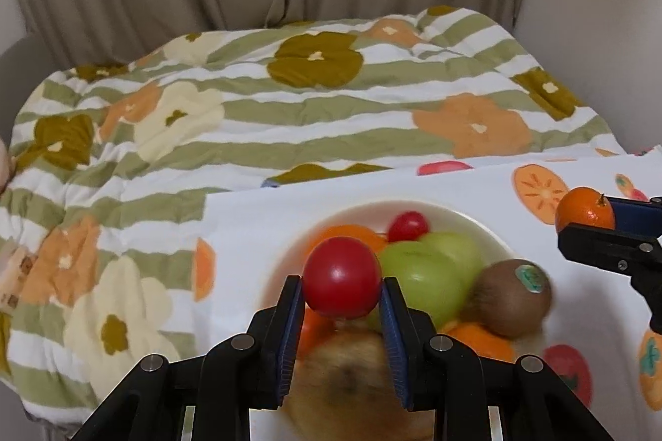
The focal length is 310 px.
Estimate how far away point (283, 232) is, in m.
0.26
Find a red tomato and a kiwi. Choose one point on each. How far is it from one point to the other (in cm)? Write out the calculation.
Red tomato: pixel (343, 277), depth ≈ 10.6 cm
Kiwi: pixel (511, 298), depth ≈ 14.3 cm
Offset in the image plane ≈ 9.4 cm
Depth offset = 14.3 - 10.6 = 3.7 cm
Distance = sqrt(offset in the image plane^2 + depth offset^2) = sqrt(9.4^2 + 3.7^2) = 10.1 cm
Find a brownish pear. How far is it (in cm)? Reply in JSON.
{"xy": [349, 395], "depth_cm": 12.4}
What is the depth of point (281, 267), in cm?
20.6
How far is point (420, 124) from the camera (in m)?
0.61
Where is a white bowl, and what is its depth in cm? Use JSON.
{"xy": [464, 221], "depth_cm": 22.4}
